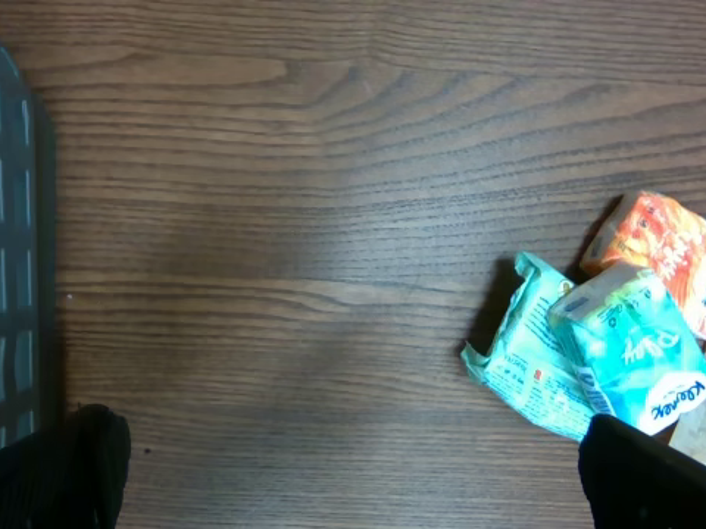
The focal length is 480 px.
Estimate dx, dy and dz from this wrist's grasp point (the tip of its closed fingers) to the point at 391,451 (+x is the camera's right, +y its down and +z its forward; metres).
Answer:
(0.023, 0.072, 0.175)

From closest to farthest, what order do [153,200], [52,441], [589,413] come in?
[52,441] → [589,413] → [153,200]

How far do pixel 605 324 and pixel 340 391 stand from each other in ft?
0.459

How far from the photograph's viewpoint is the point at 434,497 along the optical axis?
0.271 meters

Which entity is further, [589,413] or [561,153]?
[561,153]

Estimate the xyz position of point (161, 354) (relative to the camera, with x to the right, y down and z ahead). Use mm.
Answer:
(-106, 50, 263)

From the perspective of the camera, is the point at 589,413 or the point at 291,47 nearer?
the point at 589,413

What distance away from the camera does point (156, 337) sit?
0.263 metres

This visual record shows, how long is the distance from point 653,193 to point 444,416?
0.544 feet

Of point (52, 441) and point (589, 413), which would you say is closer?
point (52, 441)

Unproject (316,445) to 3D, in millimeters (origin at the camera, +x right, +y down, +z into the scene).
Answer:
(-20, 102, 268)

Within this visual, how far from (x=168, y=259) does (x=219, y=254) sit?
0.093 feet

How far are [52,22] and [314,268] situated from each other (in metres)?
0.198

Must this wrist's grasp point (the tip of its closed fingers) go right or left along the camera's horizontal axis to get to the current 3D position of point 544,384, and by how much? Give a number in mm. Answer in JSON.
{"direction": "right", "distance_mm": 98}

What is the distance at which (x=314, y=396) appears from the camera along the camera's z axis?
0.268 m

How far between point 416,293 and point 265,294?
0.279 feet

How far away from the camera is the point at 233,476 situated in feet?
0.871

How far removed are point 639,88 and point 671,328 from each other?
0.145 meters

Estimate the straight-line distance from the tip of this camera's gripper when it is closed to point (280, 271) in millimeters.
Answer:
179

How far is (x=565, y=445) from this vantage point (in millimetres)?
275

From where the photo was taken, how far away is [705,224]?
0.251 m

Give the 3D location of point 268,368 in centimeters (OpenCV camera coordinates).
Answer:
(-4.7, 5.8, 26.6)

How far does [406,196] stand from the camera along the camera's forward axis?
27.0 cm

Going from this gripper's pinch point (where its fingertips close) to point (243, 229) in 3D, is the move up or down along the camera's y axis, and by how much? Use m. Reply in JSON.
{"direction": "up", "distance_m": 0.053}

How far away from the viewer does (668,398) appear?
226 mm

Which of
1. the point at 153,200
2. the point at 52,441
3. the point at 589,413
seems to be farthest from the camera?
the point at 153,200

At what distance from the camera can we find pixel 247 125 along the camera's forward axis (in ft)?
0.872
